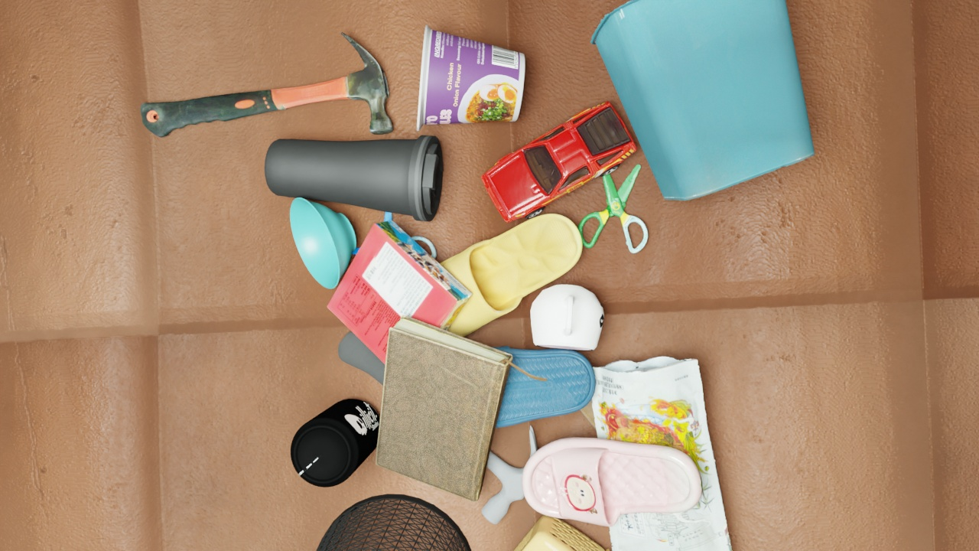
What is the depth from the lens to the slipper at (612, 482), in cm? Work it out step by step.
Opposite edges: (523, 472), (701, 492)
Physical size parallel to the image plane ≈ 21.3 cm
Size in pixels = √((701 - 523)² + (492 - 472)²) = 179 px
Focal length ≈ 700 px
Distance = focal length · physical size / size in pixels = 700 · 21.3 / 179 = 83.3 cm
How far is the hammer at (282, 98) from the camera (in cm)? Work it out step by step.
Opposite edges: (141, 106), (385, 104)
Physical size parallel to the image plane ≈ 32.2 cm
Size in pixels = √((385 - 141)² + (106 - 104)²) = 244 px
Distance = focal length · physical size / size in pixels = 700 · 32.2 / 244 = 92.4 cm
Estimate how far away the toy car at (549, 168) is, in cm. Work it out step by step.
Opposite edges: (492, 202), (626, 124)
Physical size parallel to the image plane ≈ 19.4 cm
Size in pixels = √((626 - 492)² + (202 - 124)²) = 155 px
Distance = focal length · physical size / size in pixels = 700 · 19.4 / 155 = 87.6 cm
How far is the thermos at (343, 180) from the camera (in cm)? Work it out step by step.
Opposite edges: (265, 177), (442, 177)
Physical size parallel to the image plane ≈ 22.2 cm
Size in pixels = 442 - 265 = 177 px
Distance = focal length · physical size / size in pixels = 700 · 22.2 / 177 = 87.8 cm
